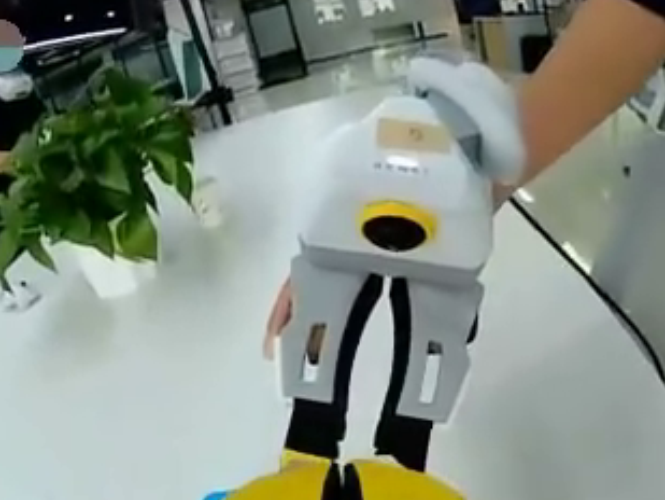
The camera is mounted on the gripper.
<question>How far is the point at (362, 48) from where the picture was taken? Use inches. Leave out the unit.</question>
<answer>228.4</answer>
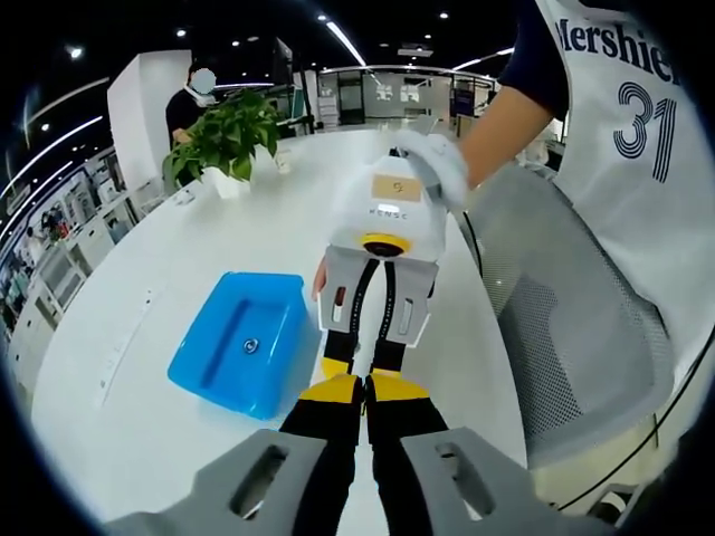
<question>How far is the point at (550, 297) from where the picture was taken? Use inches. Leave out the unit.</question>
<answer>9.5</answer>
